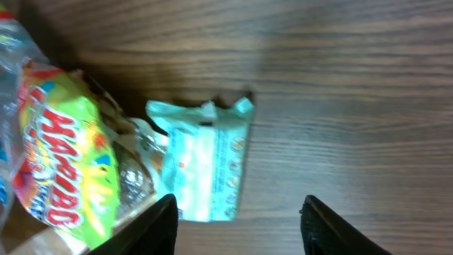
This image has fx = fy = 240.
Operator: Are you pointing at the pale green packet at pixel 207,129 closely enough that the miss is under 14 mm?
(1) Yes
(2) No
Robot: (2)
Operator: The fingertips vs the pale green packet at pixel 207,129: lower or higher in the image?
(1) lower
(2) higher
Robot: (1)
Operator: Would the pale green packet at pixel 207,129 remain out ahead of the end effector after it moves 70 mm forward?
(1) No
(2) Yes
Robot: (2)
